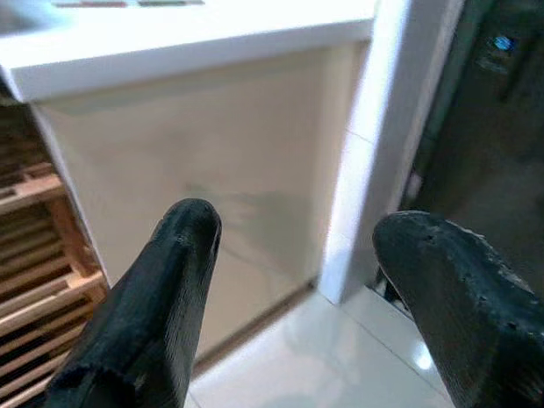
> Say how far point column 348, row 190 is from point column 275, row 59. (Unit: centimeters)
38.9 cm
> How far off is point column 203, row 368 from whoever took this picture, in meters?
0.876 m
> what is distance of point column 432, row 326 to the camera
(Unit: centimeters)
7.6 cm
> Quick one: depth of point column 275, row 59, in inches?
20.2 in
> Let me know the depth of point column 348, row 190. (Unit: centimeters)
81.2 cm
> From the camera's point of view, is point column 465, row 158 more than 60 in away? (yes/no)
no
